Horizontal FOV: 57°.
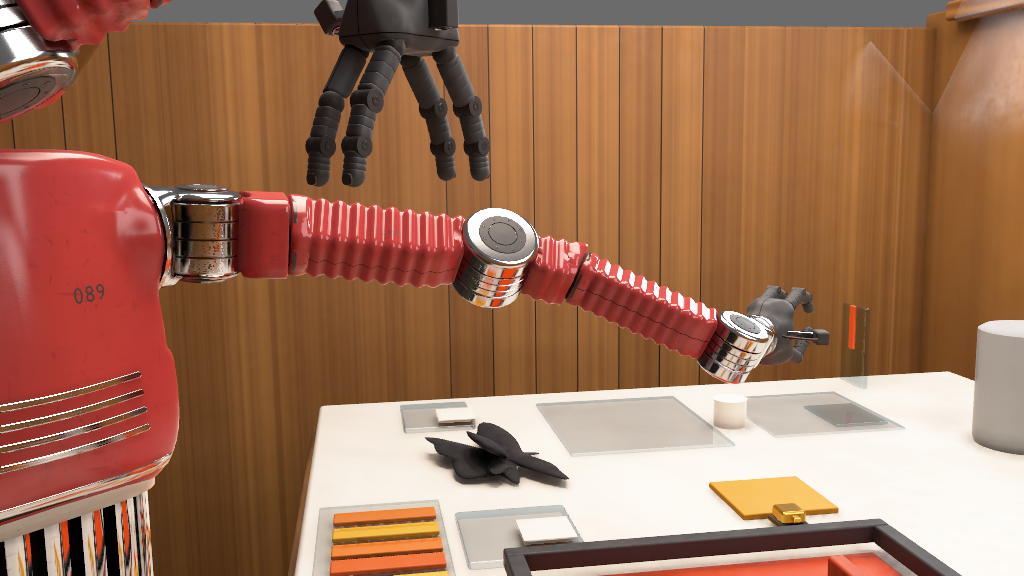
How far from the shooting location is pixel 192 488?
2976mm

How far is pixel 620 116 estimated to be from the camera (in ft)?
9.932

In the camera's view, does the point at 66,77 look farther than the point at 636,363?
No

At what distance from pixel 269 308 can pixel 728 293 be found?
1.500 meters

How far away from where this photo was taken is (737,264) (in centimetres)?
316.1

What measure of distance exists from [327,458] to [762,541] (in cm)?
96.8

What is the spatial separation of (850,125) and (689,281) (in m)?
0.751

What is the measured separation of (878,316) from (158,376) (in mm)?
2802

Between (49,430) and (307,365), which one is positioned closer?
(49,430)

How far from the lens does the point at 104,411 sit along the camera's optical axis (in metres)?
0.929

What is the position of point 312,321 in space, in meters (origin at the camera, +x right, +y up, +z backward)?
(-0.626, -0.105, -2.962)

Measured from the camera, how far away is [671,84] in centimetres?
303.9

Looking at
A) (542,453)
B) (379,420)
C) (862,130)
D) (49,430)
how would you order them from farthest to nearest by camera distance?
(862,130)
(379,420)
(542,453)
(49,430)

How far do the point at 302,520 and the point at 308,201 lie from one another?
0.910 meters

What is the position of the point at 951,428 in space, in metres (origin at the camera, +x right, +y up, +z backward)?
(1.017, -0.325, -2.185)

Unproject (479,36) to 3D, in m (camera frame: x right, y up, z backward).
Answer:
(-0.101, 0.778, -2.922)

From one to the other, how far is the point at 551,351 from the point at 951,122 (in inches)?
59.55

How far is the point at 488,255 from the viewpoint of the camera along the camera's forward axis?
1.143 meters

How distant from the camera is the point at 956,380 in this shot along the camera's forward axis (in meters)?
2.629

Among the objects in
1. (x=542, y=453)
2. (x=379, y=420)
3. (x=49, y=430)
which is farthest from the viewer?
(x=379, y=420)

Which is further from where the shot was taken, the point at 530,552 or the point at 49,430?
the point at 530,552

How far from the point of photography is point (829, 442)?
2094mm

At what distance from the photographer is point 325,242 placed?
1.110 m
